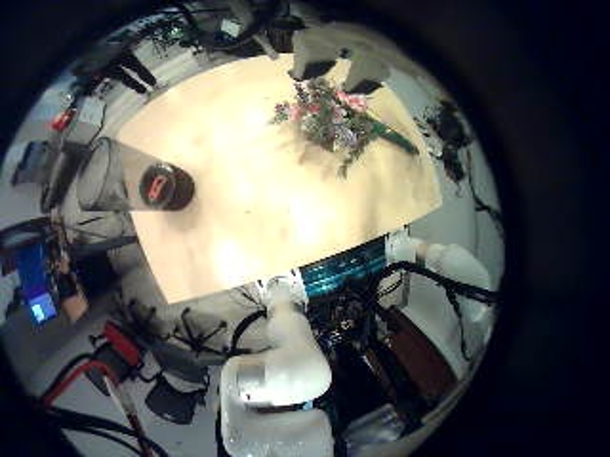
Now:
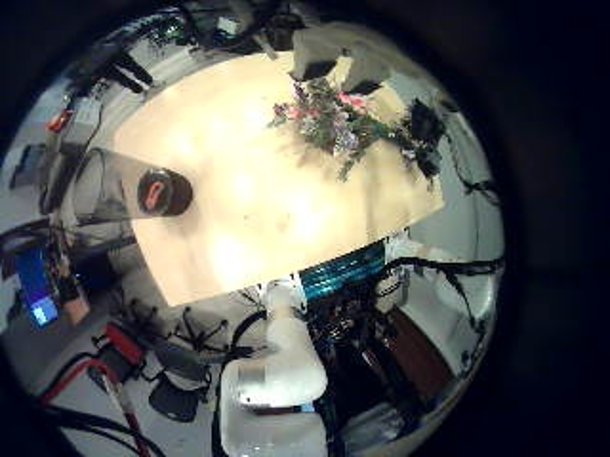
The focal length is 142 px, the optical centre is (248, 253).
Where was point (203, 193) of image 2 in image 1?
[204, 189]
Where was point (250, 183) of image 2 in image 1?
[251, 180]
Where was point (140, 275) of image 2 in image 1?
[139, 274]
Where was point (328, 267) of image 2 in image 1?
[328, 264]
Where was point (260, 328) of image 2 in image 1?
[259, 329]
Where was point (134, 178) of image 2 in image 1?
[138, 170]
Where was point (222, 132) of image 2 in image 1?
[223, 130]
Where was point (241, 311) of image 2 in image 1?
[240, 312]
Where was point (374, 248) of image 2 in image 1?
[374, 244]
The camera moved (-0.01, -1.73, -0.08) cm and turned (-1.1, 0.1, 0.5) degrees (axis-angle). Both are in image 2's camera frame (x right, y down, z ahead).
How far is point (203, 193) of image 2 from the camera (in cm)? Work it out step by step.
Match in image 1: (204, 189)
Lens distortion: small
Without the rotation = (204, 189) rotated by (1.1, -0.1, -0.5) degrees = (203, 186)
Shift in y = 186 - 193 = -7 px, too small to triangulate
Depth by eye ≈ 35.1 cm
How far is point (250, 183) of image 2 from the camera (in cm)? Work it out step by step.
Match in image 1: (251, 180)
Lens distortion: small
Without the rotation = (251, 180) rotated by (1.1, -0.1, -0.5) degrees = (250, 176)
Shift in y = 176 - 183 = -7 px, too small to triangulate
Depth by eye ≈ 33.4 cm
